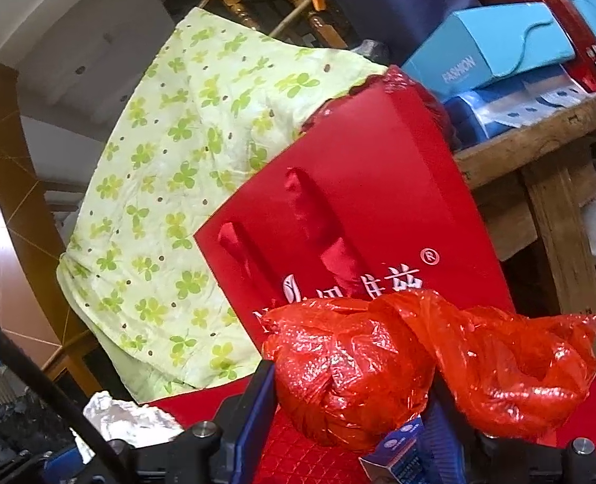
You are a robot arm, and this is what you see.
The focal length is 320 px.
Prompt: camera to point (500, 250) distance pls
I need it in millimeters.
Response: Approximately 362 mm

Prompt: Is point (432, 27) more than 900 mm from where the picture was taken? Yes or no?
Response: No

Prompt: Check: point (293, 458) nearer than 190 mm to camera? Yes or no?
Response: No

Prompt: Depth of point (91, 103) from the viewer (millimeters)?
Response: Approximately 2640 mm

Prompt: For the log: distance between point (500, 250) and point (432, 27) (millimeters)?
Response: Approximately 403 mm

